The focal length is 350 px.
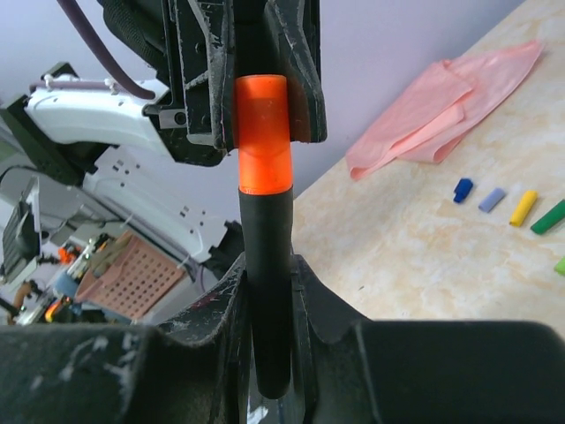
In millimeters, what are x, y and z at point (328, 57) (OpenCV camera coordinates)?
(96, -323, 710)

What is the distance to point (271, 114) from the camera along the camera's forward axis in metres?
0.093

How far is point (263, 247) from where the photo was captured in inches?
4.09

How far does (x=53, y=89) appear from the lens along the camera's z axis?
0.361m

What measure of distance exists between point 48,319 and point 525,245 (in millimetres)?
2632

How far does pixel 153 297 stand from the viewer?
37.33 inches

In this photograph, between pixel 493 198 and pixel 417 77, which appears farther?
pixel 417 77

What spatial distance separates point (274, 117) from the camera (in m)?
0.093

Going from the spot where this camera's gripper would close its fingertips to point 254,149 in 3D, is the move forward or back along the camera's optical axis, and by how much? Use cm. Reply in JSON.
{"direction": "back", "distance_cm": 5.3}

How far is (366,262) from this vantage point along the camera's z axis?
1.608 ft

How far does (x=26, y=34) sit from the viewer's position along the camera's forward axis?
61.0 cm

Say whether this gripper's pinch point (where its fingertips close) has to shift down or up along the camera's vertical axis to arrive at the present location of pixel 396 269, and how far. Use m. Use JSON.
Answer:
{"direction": "down", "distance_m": 0.050}

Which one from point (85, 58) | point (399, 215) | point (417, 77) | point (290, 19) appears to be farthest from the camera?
point (417, 77)

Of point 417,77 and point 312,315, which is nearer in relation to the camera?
point 312,315

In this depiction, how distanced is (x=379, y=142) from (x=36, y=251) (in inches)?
27.91

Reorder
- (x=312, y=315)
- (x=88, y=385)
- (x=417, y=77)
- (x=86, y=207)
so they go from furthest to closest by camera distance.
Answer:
1. (x=86, y=207)
2. (x=417, y=77)
3. (x=312, y=315)
4. (x=88, y=385)

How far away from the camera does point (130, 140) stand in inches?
13.70

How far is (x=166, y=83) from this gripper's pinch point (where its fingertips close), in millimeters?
195

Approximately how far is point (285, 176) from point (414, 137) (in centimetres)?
55.6

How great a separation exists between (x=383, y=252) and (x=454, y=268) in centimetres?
10.9

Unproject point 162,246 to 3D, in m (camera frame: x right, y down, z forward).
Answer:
(-0.305, 0.081, 0.880)

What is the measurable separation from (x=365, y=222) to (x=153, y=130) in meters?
0.358

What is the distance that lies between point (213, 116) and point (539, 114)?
19.68 inches

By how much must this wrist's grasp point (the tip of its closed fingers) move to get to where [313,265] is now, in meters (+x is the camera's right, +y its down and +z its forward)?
(0.056, 0.064, 0.426)

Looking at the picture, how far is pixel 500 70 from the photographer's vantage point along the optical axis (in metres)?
0.544

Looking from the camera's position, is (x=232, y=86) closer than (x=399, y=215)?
Yes

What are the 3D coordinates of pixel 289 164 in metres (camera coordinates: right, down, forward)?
(0.002, -0.014, 0.100)
